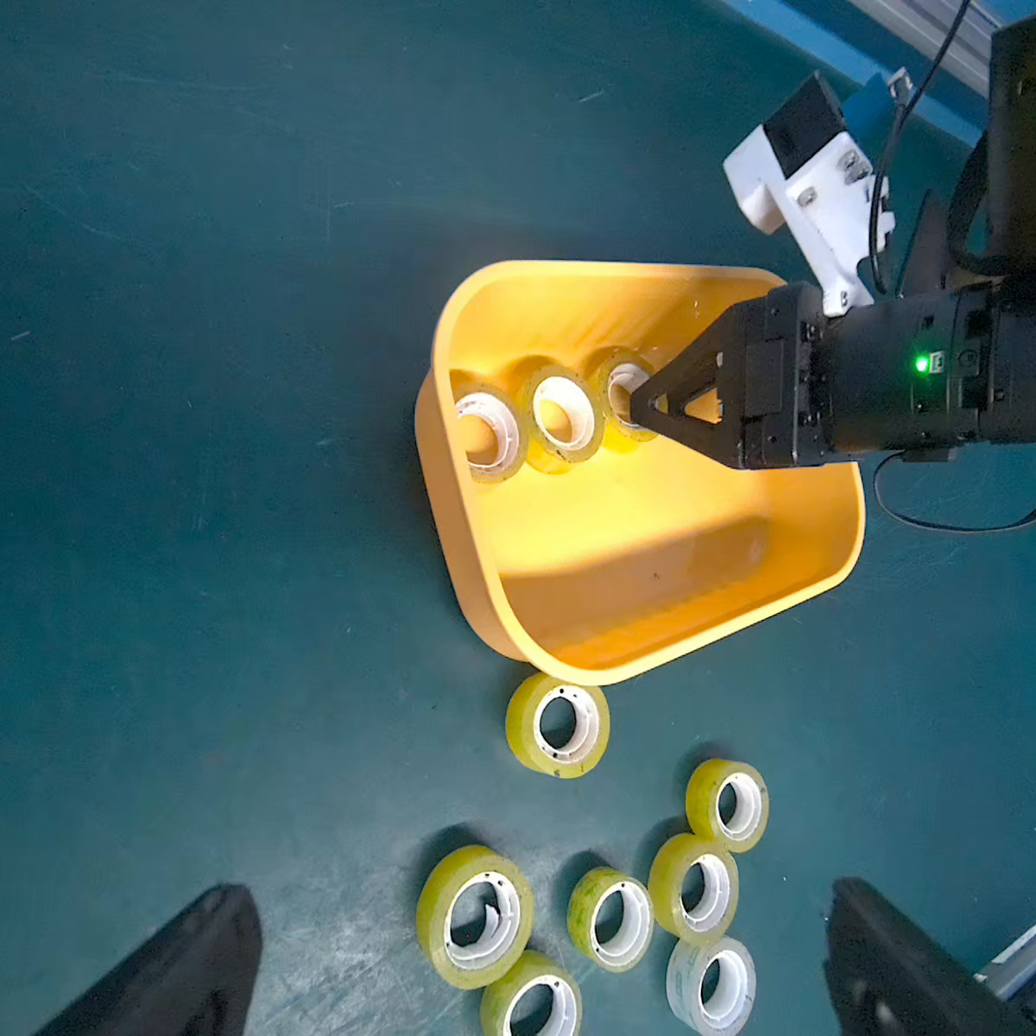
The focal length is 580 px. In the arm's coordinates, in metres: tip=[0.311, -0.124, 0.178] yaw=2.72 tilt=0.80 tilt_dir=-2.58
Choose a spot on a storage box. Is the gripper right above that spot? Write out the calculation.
Storage box: pixel (620, 576)
Where the gripper would land: (343, 749)
Error right in the picture ≈ 0.138 m
Error up in the picture ≈ 0.074 m
Picture right, in the arm's axes = (cos(yaw), sin(yaw)) = (cos(2.72), sin(2.72)) = (-0.912, 0.409)
Picture up, in the arm's axes = (-sin(yaw), cos(yaw)) = (-0.409, -0.912)
Move = error right · picture right + error up · picture up = 0.138 · (-0.912, 0.409) + 0.074 · (-0.409, -0.912) = (-0.156, -0.011) m
Target = tip + move = (0.311, -0.124) + (-0.156, -0.011) = (0.155, -0.135) m
Distance to move = √((-0.156)² + (-0.011)²) = 0.156 m
Lined up (within 0.02 m)? 0.156 ≥ 0.02, so no
